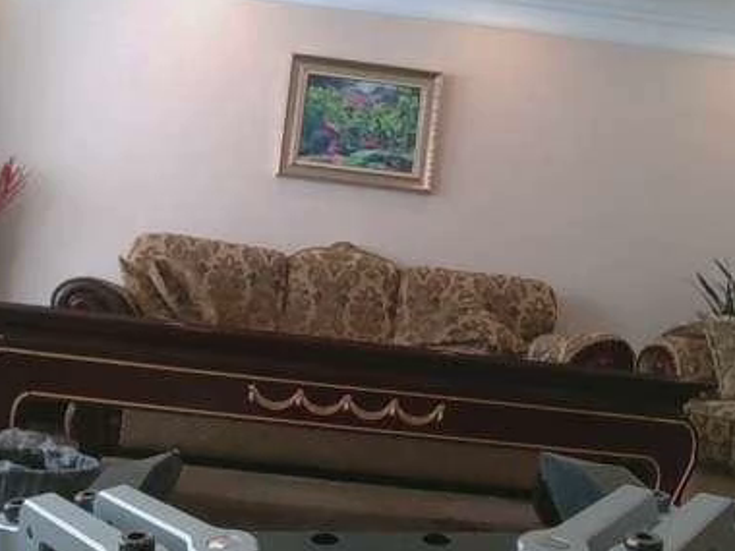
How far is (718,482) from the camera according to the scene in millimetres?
2335

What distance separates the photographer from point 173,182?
378.8 cm

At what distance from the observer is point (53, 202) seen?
12.196ft

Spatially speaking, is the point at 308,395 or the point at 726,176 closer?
the point at 308,395

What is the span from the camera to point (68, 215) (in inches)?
146.44

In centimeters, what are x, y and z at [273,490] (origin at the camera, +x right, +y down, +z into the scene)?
(-31.6, 72.2, 251.7)

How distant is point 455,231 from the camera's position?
12.814ft

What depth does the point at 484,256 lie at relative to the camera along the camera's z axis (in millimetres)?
3906

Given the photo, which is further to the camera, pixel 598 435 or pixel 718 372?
pixel 718 372

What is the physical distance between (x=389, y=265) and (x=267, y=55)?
1276 mm

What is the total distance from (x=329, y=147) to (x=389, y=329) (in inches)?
41.15

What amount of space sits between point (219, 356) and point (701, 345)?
181.2cm

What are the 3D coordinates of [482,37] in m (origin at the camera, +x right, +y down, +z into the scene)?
(0.598, -1.244, 4.024)

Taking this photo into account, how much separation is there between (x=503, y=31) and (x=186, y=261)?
80.75 inches

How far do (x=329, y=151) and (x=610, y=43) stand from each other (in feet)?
5.255

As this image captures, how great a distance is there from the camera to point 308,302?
349.2cm

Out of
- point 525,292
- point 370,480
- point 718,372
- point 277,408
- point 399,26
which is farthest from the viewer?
point 399,26

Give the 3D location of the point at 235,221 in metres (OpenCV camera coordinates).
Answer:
(-0.669, -0.272, 3.802)

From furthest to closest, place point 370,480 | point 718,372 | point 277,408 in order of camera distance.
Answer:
point 370,480 > point 718,372 > point 277,408

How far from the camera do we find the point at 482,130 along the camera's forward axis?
156.39 inches

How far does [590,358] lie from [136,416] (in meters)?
1.663

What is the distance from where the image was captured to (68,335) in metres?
1.667

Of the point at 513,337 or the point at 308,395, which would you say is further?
the point at 513,337
